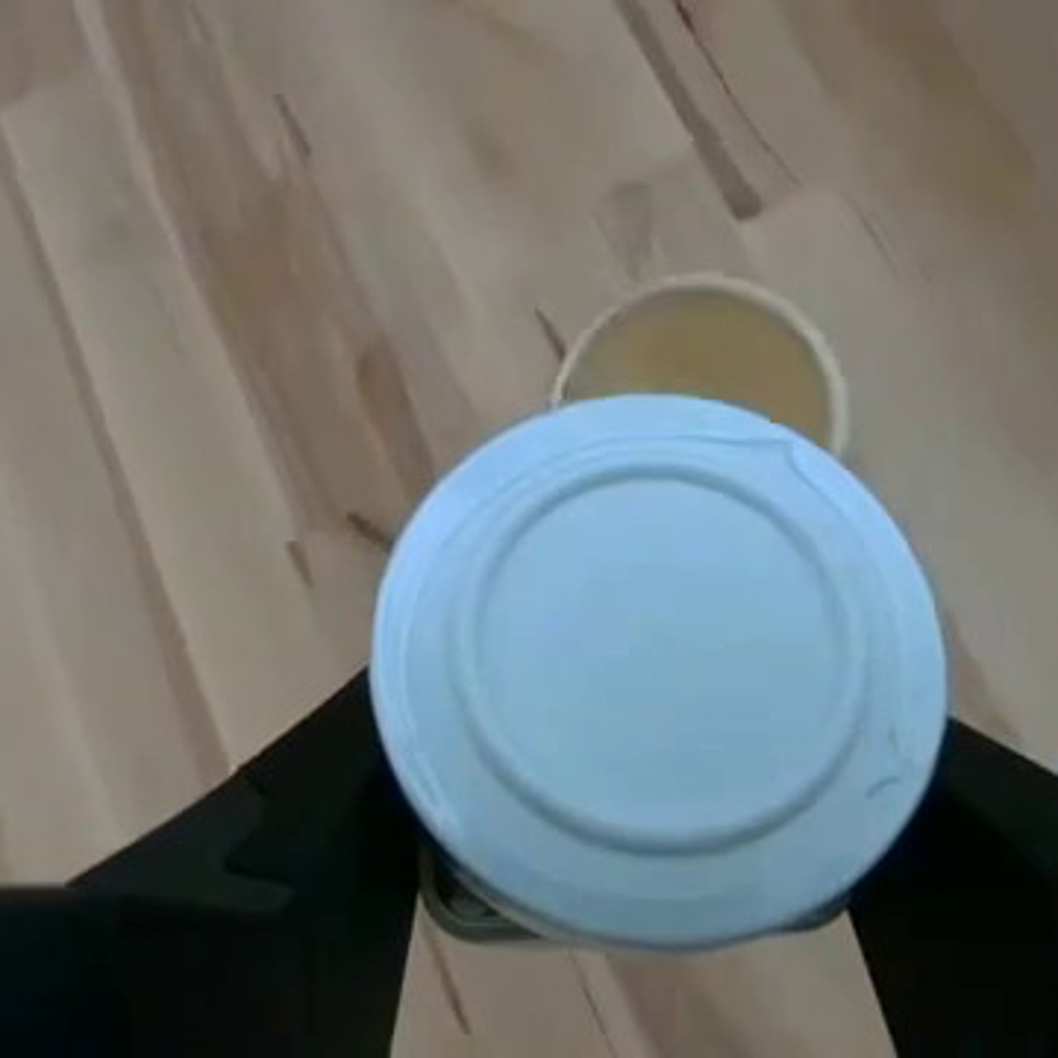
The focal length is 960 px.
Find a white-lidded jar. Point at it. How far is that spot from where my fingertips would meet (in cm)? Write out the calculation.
Where the fingertips would meet: at (632, 699), depth ~ 10.9 cm
White-lidded jar: at (659, 671), depth ~ 7.0 cm
Forward = object depth - fingertip depth = 7.0 - 10.9 = -3.9 cm
Right of the fingertips ~ -0.2 cm
Down from the fingertips ~ -0.9 cm
Distance = sqrt(forward**2 + right**2 + down**2) = sqrt((-3.9)**2 + (-0.2)**2 + (-0.9)**2) = 4.0 cm
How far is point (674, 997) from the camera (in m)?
0.273
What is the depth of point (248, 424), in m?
0.324
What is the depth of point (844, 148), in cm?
30.1
